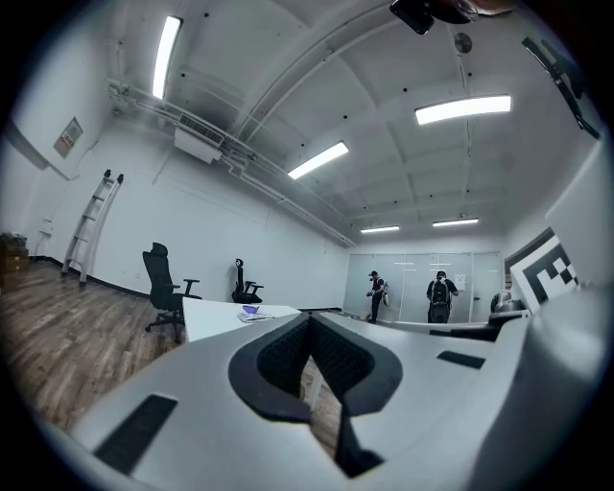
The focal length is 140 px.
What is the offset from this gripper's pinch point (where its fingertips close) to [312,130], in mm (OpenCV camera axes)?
(75, -2191, 2189)

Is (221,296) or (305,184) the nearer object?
(221,296)

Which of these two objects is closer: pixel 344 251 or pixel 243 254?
pixel 243 254

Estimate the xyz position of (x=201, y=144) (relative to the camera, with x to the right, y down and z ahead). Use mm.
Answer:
(-1817, -1735, 1861)

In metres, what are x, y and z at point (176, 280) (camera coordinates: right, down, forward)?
(-2.378, 0.642, 2.048)

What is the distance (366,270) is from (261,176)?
4.58 meters

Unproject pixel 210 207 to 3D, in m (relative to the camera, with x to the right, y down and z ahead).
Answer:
(-1.968, -0.760, 2.571)

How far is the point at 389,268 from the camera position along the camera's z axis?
4.58 meters

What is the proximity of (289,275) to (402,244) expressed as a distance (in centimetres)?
393.1

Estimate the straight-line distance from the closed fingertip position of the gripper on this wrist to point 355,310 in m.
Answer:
5.57

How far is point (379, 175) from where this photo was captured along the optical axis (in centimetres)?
301.5

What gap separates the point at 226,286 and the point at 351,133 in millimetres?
3865

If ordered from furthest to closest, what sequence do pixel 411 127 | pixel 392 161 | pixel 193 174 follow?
pixel 392 161 > pixel 193 174 > pixel 411 127

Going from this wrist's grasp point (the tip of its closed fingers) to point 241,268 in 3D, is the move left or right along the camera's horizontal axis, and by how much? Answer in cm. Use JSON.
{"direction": "left", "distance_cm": 128.8}

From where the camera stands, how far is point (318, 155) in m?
1.94

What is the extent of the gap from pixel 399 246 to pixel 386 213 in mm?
1344

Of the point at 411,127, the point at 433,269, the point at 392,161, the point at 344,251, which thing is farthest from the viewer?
the point at 344,251

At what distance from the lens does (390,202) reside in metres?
4.03

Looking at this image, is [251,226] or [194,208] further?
[251,226]

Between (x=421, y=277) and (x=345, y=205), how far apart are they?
341.1 cm

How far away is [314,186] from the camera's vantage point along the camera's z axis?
13.462 ft

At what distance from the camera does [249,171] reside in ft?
9.40

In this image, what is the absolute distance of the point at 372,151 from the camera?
2.54 m

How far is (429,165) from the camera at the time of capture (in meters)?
2.34

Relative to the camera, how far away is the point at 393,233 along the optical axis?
4.83 meters

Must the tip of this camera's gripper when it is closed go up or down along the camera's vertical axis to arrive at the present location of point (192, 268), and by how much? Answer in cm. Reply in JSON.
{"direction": "down", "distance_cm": 39.6}

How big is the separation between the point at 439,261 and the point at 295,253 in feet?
14.62
